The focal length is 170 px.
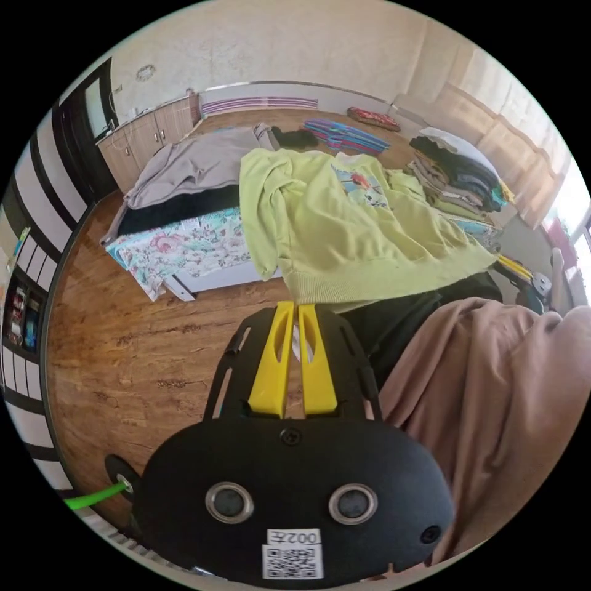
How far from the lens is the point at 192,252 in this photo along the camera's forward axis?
54.8 centimetres

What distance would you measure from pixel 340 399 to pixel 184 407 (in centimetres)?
103.9

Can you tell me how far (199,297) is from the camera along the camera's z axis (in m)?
0.952

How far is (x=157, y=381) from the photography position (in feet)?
2.387

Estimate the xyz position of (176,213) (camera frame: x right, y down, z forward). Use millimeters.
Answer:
(-368, -261, 407)

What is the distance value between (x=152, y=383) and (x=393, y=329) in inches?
46.53

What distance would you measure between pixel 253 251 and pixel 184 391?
0.807 metres

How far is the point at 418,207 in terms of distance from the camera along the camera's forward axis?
0.396m

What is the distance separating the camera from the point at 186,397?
724 millimetres

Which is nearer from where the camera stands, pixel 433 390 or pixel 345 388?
pixel 345 388

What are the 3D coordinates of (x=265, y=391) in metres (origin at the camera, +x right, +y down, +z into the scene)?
(-0.014, 0.037, 0.065)

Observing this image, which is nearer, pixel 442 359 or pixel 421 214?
pixel 442 359

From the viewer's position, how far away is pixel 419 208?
393 millimetres

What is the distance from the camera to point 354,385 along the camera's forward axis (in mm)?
66

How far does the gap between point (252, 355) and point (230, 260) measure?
2.206 feet

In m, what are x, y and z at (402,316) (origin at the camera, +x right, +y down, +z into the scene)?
(0.139, 0.020, 0.207)

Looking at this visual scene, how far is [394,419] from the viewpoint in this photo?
146mm

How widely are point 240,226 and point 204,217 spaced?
117 mm

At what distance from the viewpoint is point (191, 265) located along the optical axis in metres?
0.604

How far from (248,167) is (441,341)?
0.584 m

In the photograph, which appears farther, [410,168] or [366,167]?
[410,168]

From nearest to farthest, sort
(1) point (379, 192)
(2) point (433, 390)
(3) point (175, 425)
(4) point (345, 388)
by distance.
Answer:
1. (4) point (345, 388)
2. (2) point (433, 390)
3. (1) point (379, 192)
4. (3) point (175, 425)

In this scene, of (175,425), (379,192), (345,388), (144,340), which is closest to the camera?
(345,388)
